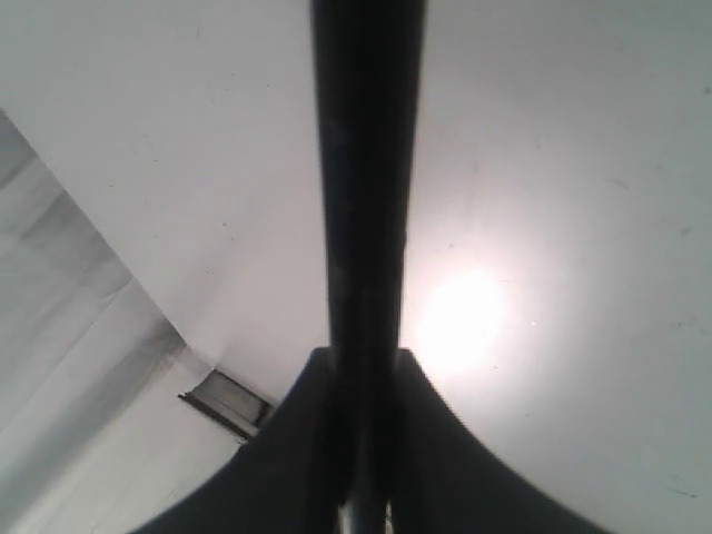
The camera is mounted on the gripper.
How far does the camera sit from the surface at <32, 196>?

20.1 in

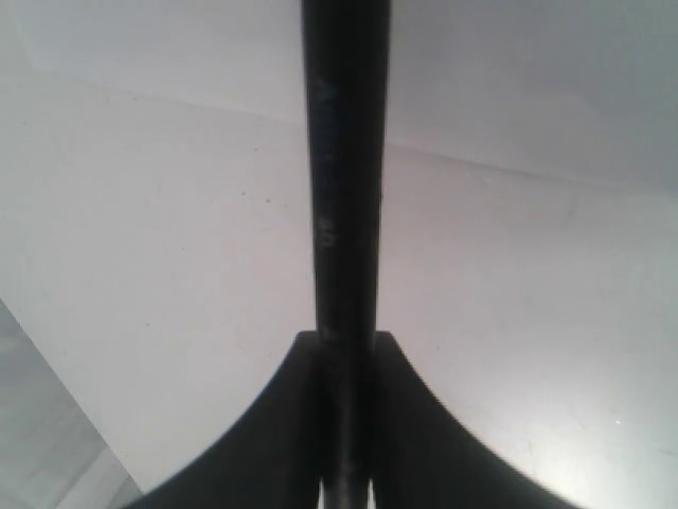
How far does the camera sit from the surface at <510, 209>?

4.5 in

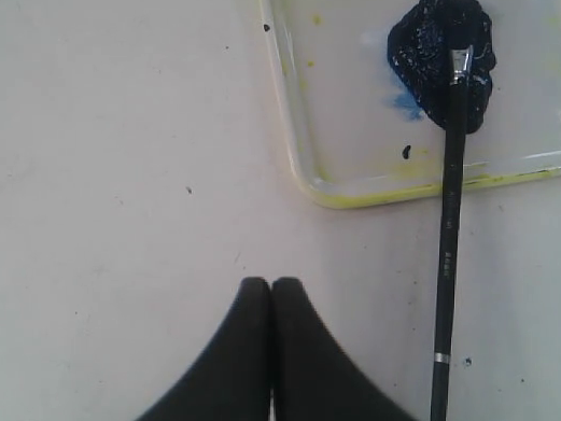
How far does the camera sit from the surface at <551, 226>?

15.1 in

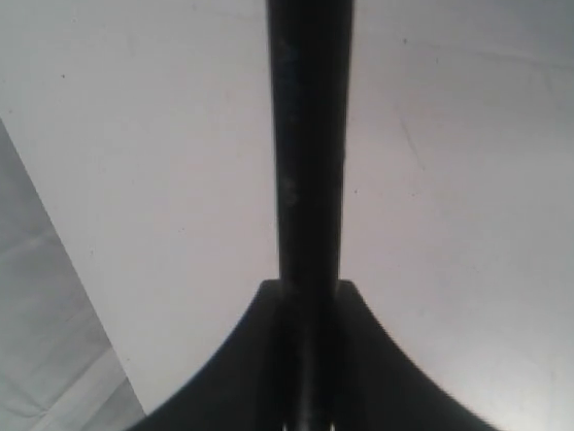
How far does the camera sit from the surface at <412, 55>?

5.1 in

